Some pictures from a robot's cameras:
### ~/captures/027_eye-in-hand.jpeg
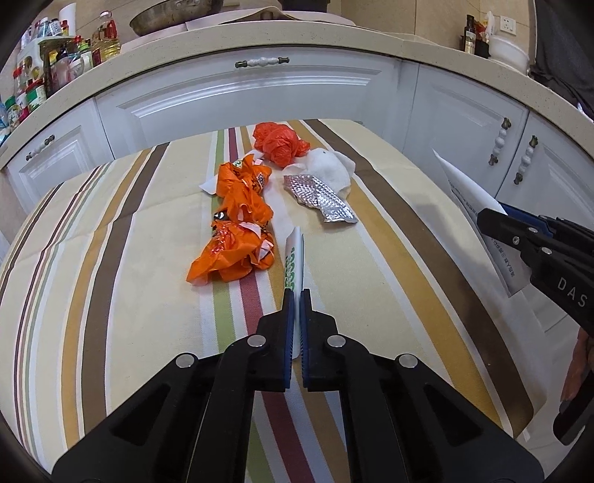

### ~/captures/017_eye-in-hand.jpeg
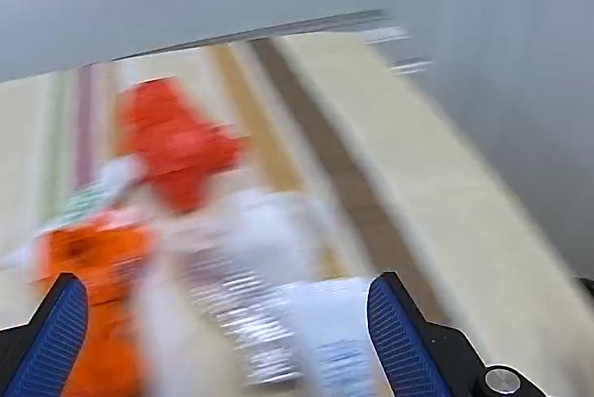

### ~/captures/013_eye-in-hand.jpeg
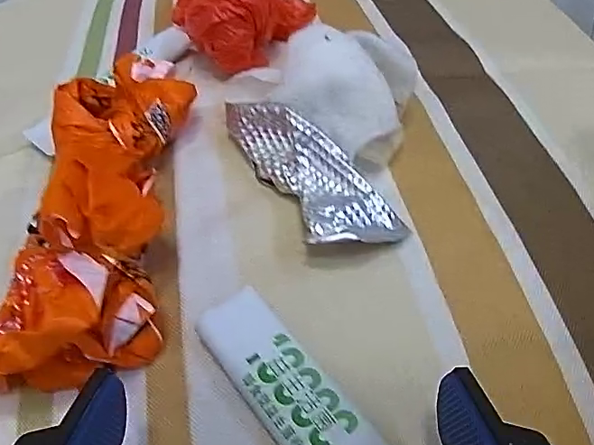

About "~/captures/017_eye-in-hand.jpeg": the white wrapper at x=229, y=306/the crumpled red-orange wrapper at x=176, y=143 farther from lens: crumpled red-orange wrapper
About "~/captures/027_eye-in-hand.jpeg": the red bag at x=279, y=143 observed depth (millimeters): 231
